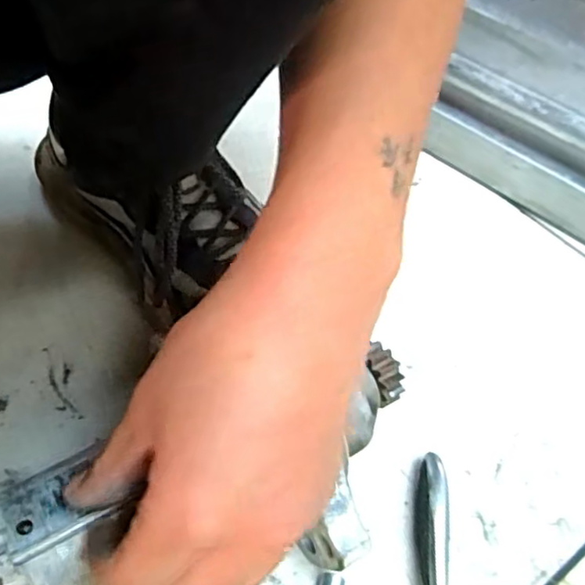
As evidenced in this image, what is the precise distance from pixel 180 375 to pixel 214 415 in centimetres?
2.0

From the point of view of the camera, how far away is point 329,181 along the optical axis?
0.203m

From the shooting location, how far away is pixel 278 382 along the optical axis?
179mm

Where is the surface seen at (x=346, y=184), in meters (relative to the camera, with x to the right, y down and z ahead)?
(0.016, -0.034, 0.205)

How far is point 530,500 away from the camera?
1.148 feet

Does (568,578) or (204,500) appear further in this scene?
(568,578)

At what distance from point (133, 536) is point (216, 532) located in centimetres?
3.1

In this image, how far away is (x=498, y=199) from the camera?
1.699 ft

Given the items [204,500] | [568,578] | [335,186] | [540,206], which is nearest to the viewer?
[204,500]

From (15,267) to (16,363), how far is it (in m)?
0.077

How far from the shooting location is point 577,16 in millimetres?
443

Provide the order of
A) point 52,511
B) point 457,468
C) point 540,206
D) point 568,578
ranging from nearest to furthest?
point 52,511, point 568,578, point 457,468, point 540,206

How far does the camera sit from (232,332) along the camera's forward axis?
7.39 inches

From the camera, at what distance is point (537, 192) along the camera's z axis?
0.503 metres

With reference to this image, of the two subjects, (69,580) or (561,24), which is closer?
(69,580)

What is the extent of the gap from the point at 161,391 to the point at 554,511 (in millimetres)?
253

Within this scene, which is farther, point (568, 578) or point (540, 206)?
point (540, 206)

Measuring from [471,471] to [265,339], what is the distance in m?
0.219

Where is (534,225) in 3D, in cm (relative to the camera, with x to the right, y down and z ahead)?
(18.3, -5.0, 51.0)

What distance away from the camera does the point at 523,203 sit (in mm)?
512

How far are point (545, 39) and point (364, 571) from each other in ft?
1.207

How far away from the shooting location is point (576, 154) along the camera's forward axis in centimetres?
47.9

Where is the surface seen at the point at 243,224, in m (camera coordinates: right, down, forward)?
(-0.030, -0.040, 0.367)
